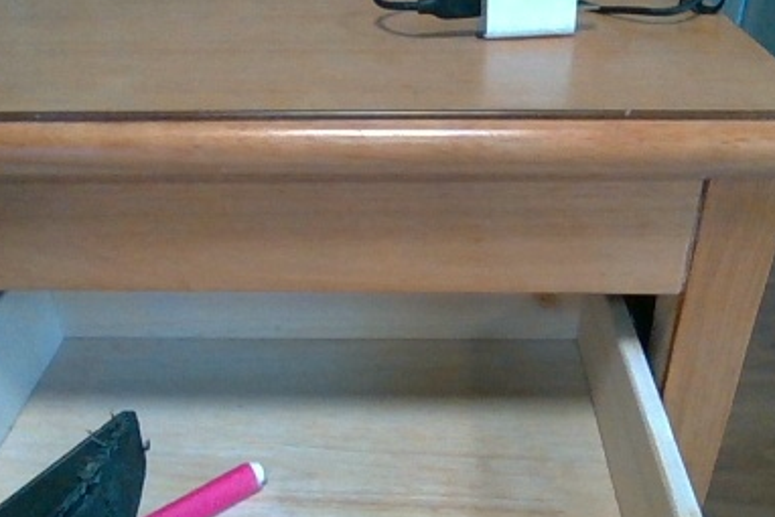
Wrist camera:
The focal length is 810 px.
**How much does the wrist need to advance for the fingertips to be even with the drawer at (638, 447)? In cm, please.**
19.7 cm

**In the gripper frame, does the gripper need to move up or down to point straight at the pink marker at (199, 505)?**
down

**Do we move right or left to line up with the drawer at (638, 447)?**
right

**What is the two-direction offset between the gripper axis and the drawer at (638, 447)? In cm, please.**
right by 10.2 cm / down by 19.0 cm

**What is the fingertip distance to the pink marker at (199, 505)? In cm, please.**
33.5 cm

